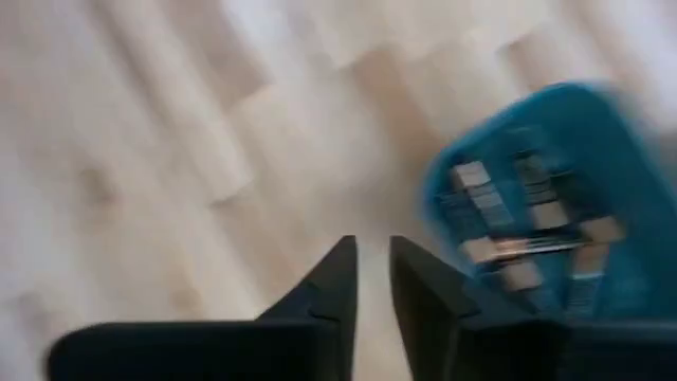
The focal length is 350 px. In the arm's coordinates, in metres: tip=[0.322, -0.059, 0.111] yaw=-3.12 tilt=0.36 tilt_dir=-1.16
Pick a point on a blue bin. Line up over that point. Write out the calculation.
Blue bin: at (550, 222)
Spot straight below the gripper: (385, 215)
Gap right in the picture: about 0.102 m
Gap up in the picture: about -0.002 m
Picture right, in the arm's axes = (cos(yaw), sin(yaw)) = (cos(-3.12), sin(-3.12)) = (-1.000, -0.022)
Picture up, in the arm's axes = (-sin(yaw), cos(yaw)) = (0.022, -1.000)
Move = gap right * picture right + gap up * picture up = 0.102 * (-1.000, -0.022) + (-0.002) * (0.022, -1.000) = (-0.102, 0.000) m
Goal = tip + move = (0.322, -0.059) + (-0.102, 0.000) = (0.220, -0.059) m
Distance to move = sqrt((-0.102)^2 + 0.000^2) = 0.102 m
Lined up before the move (within 0.02 m)? 0.102 >= 0.02, so no
